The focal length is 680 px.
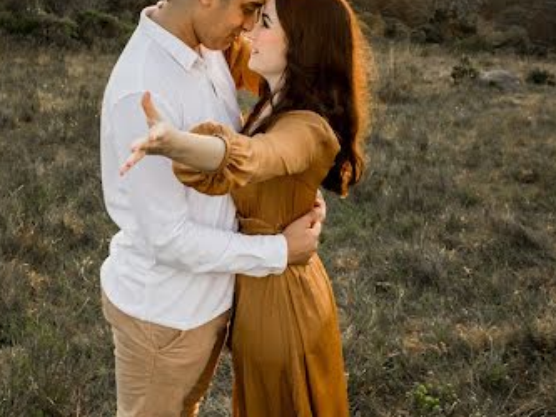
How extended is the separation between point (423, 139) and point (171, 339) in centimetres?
831

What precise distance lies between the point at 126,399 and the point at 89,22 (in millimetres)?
20751

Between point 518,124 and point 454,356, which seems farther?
point 518,124

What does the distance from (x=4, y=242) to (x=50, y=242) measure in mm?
397

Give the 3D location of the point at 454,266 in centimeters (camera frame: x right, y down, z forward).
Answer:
(155, 50, 626)

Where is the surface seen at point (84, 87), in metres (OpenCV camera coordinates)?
(-3.53, -2.21, 11.98)

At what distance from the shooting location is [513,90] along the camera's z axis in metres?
15.5

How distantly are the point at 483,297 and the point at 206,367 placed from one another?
11.6ft

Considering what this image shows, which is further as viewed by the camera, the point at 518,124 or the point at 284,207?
the point at 518,124

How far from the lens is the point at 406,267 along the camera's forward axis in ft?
20.3

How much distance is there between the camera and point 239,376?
271 centimetres

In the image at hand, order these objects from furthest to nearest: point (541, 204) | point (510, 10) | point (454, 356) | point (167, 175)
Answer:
1. point (510, 10)
2. point (541, 204)
3. point (454, 356)
4. point (167, 175)

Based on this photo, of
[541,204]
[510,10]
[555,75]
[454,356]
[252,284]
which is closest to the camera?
[252,284]

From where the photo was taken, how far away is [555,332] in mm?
5022

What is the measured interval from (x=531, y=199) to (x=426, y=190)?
1.18 meters

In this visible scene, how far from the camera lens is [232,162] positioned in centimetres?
193

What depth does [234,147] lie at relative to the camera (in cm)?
193

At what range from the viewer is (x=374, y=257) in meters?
6.39

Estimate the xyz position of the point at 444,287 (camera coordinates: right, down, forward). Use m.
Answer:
(1.36, 0.64, 5.82)

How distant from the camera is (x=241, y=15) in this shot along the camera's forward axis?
2344 mm

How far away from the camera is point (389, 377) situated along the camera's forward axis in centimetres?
445

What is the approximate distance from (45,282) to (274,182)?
3514mm

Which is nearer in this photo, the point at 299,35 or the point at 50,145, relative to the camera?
the point at 299,35
